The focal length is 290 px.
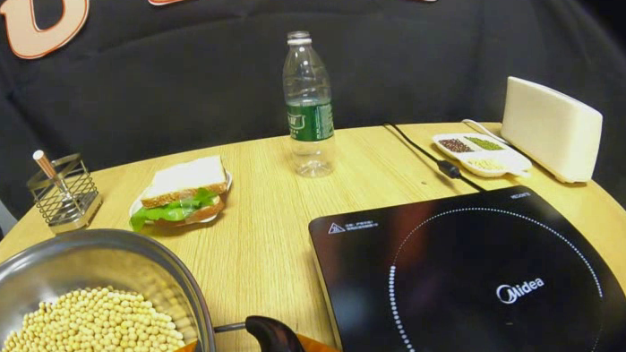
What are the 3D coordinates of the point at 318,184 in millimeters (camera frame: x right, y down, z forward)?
(8, 14, 417)

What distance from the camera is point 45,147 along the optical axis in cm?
52.3

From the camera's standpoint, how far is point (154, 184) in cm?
35.8

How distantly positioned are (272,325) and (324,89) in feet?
1.13

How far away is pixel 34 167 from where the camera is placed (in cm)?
53.7

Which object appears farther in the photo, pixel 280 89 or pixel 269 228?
pixel 280 89

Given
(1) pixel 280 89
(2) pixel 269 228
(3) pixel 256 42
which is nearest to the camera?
(2) pixel 269 228

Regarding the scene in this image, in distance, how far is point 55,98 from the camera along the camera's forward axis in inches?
18.21

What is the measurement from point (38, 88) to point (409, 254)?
83.8 centimetres

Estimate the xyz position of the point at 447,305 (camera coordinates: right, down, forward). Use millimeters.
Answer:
(98, 92, 160)

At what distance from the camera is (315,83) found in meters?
0.38

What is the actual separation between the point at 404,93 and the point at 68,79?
2.677 feet

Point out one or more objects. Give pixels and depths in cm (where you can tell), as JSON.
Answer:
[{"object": "pot", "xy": [62, 262], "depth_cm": 17.2}, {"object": "cable", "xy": [419, 147]}, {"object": "water bottle", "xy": [307, 106]}, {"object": "black induction cooktop", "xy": [475, 307], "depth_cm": 15.6}, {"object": "white box", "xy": [553, 125]}, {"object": "wire utensil holder", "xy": [64, 192]}]

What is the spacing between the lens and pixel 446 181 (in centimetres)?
40.3

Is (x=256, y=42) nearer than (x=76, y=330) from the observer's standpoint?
No

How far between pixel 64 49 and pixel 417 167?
2.574 ft

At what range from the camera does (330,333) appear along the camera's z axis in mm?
188

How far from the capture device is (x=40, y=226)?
32.3 cm
